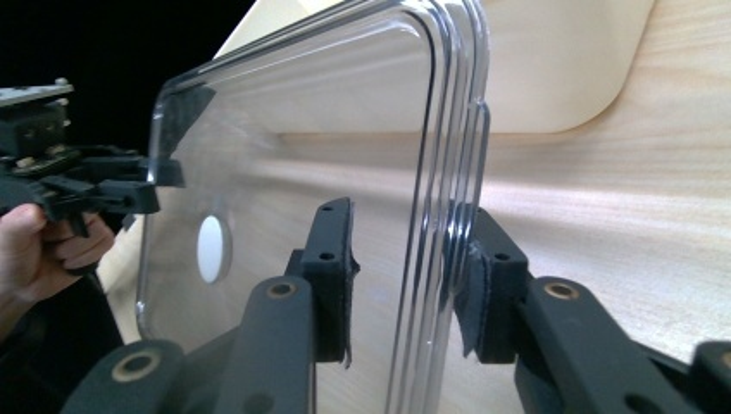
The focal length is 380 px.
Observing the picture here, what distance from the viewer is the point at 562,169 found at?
6.03 inches

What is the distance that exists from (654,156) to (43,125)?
40.7 centimetres

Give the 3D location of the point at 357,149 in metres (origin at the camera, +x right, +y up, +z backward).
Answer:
(-0.005, 0.037, -0.242)

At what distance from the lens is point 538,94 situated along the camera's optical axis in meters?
0.143

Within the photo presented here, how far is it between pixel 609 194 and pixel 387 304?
3.99 inches

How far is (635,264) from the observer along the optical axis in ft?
0.395

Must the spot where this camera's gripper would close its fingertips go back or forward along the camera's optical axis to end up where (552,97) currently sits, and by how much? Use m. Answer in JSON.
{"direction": "forward", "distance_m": 0.031}

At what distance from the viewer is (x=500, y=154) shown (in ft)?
0.577

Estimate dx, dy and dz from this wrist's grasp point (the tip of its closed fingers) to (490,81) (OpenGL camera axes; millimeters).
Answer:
(40, 55, -34)

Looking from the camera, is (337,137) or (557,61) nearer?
(557,61)

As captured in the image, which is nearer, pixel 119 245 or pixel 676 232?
pixel 676 232

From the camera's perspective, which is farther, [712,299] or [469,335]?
[712,299]

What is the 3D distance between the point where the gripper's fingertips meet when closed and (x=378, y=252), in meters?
0.082

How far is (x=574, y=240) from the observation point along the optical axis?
13.6 cm

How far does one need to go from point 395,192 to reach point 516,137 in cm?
6.7

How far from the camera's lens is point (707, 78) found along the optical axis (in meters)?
0.136

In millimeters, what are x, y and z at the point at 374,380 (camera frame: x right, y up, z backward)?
(4, -76, -162)

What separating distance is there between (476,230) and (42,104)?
14.91 inches

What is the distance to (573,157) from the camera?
153mm

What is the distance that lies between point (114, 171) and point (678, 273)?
1.195 feet

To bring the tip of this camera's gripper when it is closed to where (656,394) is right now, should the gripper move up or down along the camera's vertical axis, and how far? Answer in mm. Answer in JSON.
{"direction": "down", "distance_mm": 18}

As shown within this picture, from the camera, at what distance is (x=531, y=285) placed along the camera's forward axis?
0.233ft

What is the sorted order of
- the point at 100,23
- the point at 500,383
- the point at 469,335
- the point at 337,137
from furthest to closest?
the point at 100,23 > the point at 337,137 > the point at 500,383 > the point at 469,335

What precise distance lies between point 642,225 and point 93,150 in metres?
0.391

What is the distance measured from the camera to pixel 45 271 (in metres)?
0.303

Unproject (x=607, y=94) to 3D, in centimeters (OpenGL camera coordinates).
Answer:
(9.4, 4.4, -14.4)

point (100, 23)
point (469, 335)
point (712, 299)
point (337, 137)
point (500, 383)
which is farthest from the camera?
point (100, 23)
